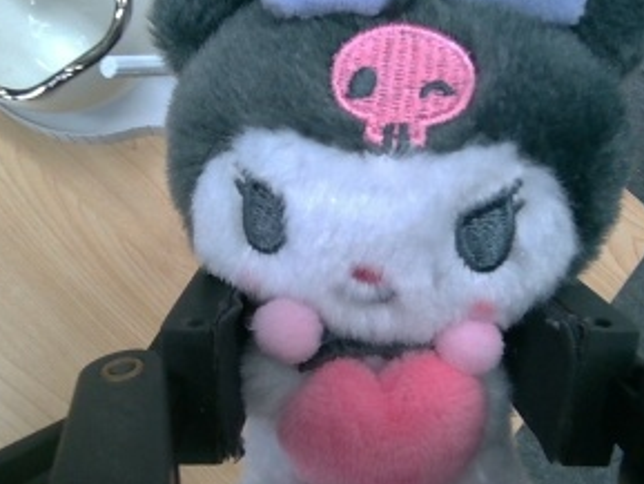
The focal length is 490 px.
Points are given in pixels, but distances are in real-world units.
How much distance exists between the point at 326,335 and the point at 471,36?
0.049m

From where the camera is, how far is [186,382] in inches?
2.82

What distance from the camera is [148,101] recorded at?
318 mm

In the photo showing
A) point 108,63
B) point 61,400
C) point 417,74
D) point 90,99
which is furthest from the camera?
point 61,400

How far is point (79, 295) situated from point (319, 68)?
296mm

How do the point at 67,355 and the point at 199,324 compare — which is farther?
the point at 67,355

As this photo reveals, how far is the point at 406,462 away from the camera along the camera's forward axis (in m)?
0.069

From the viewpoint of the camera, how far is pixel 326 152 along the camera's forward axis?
6.8cm

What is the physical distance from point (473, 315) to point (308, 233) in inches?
1.15

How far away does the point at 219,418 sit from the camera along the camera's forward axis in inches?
2.86

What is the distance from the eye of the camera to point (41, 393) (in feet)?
0.993

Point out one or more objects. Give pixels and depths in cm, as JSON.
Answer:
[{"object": "plush toy", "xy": [377, 242], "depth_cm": 7.0}]

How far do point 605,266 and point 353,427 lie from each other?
0.346 metres

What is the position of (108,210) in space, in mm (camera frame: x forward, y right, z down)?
(319, -140, -20)

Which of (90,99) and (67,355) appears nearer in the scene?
(90,99)

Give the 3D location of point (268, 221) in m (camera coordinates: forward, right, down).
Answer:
(0.072, -0.008, -0.003)

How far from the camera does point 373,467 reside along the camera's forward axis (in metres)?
0.070

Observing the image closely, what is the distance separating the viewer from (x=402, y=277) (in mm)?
72
